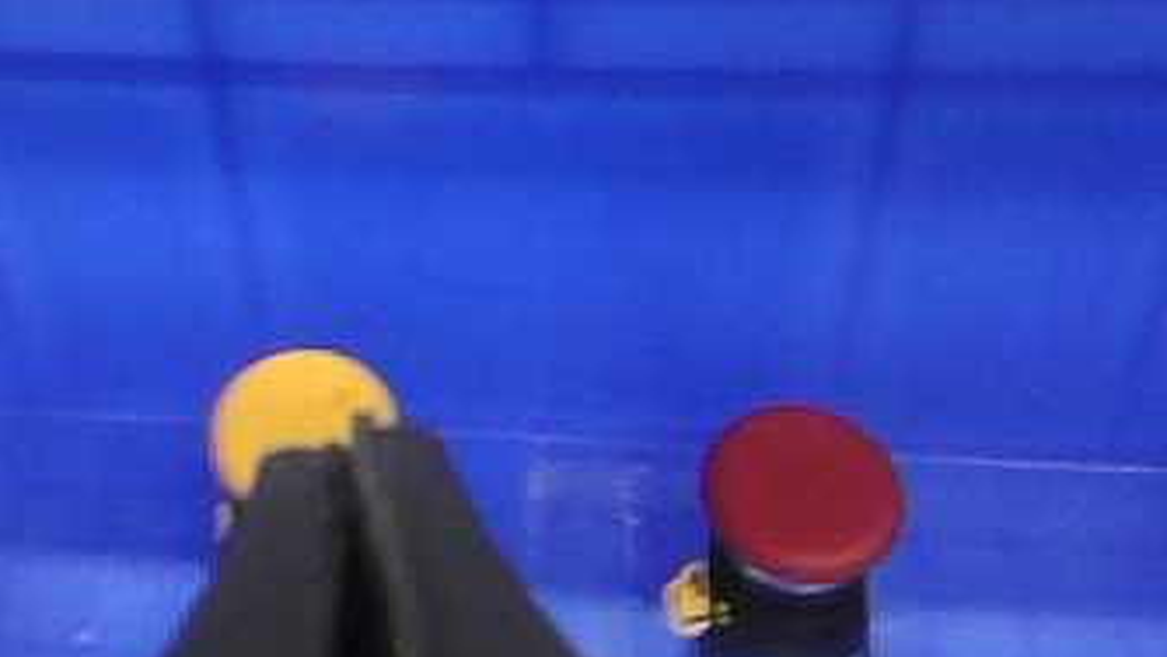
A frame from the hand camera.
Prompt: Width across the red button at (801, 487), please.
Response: 0.037 m

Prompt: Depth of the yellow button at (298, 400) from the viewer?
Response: 0.347 m

